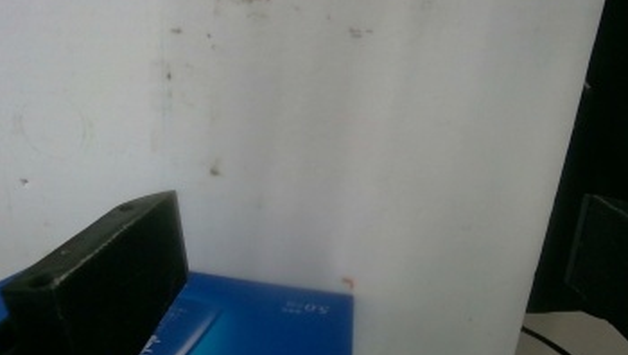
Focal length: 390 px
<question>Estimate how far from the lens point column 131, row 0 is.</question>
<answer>Somewhere near 0.283 metres.</answer>
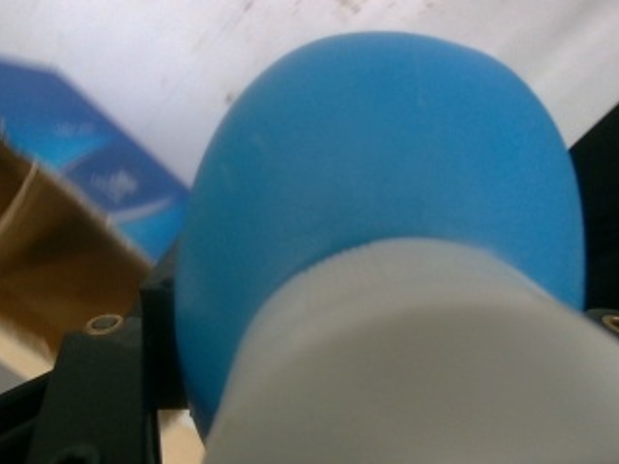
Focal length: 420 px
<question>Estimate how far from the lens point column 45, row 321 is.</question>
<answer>Somewhere near 0.265 metres.</answer>
